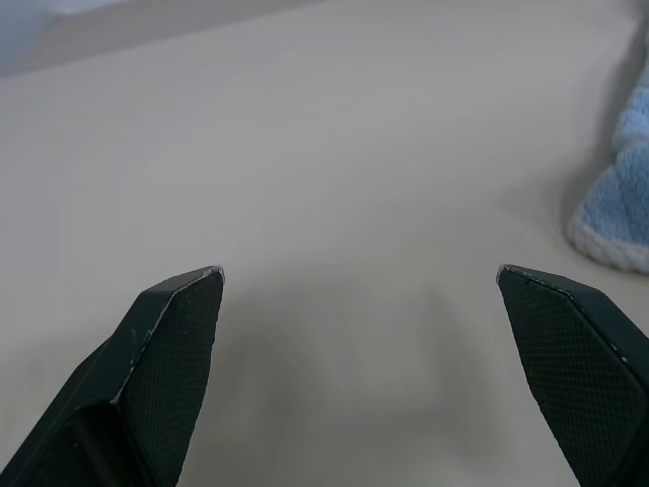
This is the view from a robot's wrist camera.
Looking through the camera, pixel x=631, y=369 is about 59 millimetres away.
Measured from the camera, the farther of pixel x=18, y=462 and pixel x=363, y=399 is pixel x=363, y=399.
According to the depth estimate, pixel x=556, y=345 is 77 millimetres from the camera.
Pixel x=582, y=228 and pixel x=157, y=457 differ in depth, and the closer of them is pixel x=157, y=457.
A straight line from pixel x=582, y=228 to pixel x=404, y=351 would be 91 millimetres long.
